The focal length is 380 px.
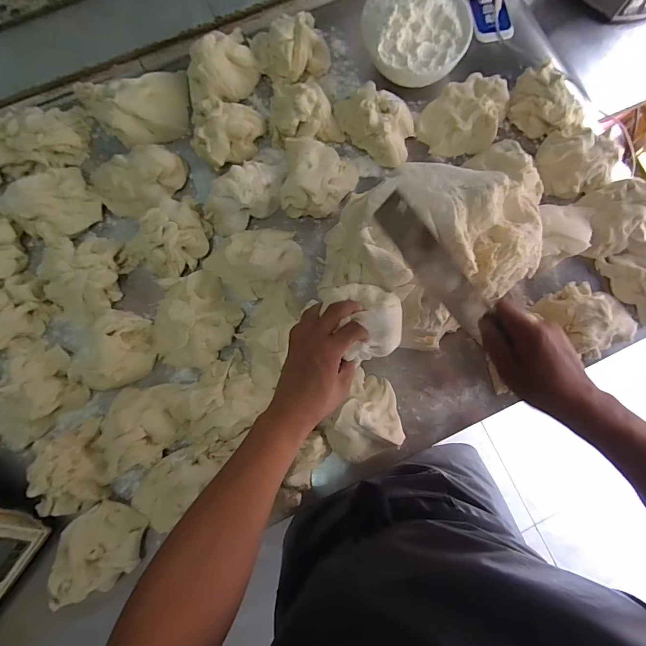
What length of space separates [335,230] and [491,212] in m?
0.214

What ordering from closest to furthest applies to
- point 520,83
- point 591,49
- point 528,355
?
point 528,355
point 520,83
point 591,49

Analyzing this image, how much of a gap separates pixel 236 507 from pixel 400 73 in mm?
661

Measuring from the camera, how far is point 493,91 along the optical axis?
24.84 inches

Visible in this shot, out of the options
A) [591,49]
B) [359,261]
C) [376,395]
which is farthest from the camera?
[591,49]

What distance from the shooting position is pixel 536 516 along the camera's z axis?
4.027ft

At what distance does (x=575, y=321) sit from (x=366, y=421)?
13.93 inches

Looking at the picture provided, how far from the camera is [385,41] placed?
615 millimetres

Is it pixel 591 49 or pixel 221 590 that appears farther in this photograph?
pixel 591 49

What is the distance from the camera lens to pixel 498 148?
627mm

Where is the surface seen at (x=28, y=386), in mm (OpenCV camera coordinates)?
(-427, 97, 620)

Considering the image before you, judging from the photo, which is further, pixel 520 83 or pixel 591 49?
pixel 591 49

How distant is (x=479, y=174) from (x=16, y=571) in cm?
85.9

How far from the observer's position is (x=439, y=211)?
48.0cm

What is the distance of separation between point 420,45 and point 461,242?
37.7 centimetres

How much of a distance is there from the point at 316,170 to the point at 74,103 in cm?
42.9

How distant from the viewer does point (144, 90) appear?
677 mm

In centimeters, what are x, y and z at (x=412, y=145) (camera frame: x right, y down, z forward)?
(16.4, -31.1, 68.1)

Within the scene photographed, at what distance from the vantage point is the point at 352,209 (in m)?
0.552

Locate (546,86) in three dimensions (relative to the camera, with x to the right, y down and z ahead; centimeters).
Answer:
(36.8, -38.3, 60.4)

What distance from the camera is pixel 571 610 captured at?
0.211 metres

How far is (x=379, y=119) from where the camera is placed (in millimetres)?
623
